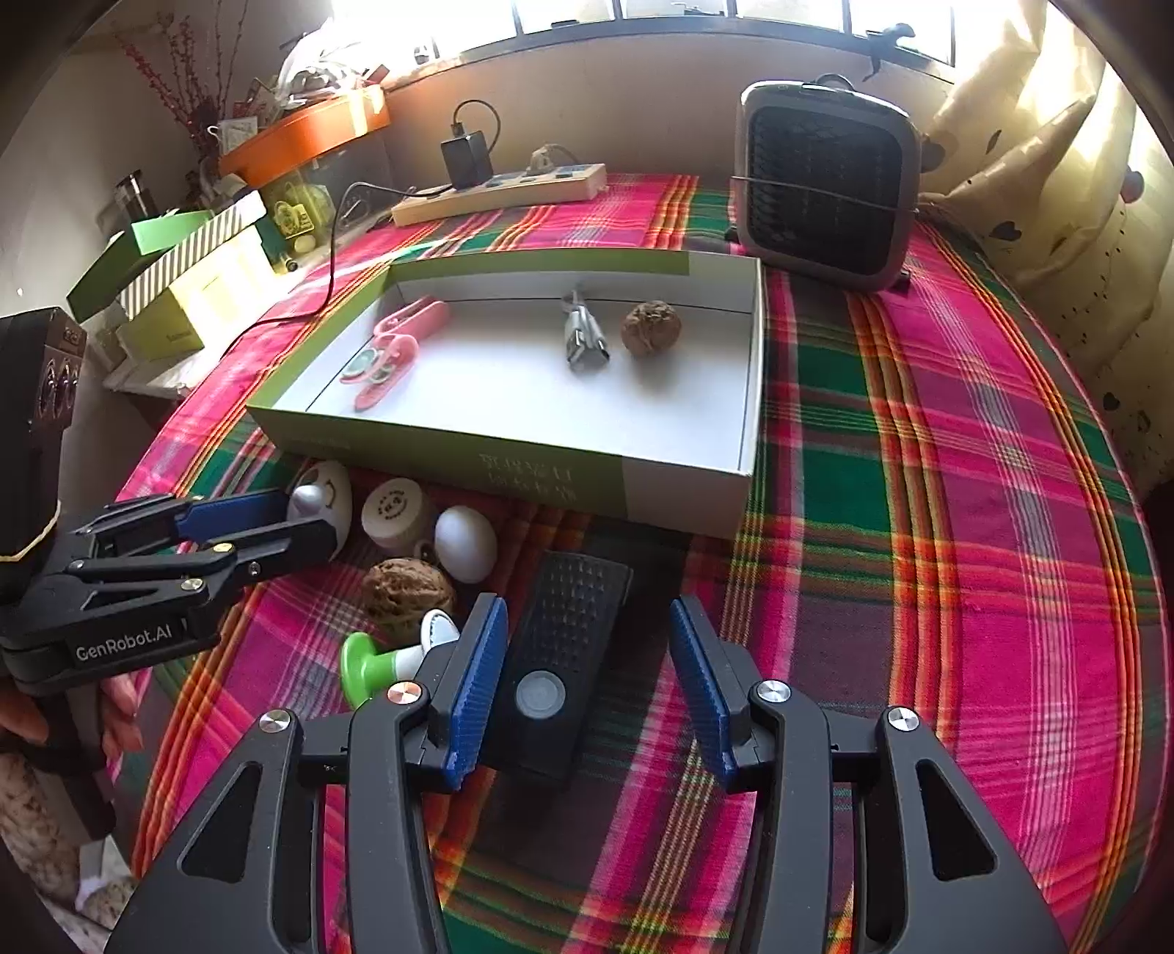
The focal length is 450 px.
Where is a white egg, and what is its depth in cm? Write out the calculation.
Position in the image: (467, 541)
Opposite edges: (465, 506), (465, 583)
Apparent size = 583 - 506 = 77 px
Real size ≈ 2.5 cm
Distance from the camera = focal length · real size / apparent size = 450 · 2.5 / 77 = 14.6 cm
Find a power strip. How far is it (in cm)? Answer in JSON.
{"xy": [569, 183], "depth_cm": 37.4}
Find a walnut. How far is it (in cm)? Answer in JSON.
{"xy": [401, 591], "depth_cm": 12.4}
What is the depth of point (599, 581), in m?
0.125
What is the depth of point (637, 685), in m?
0.124
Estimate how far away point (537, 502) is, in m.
0.167
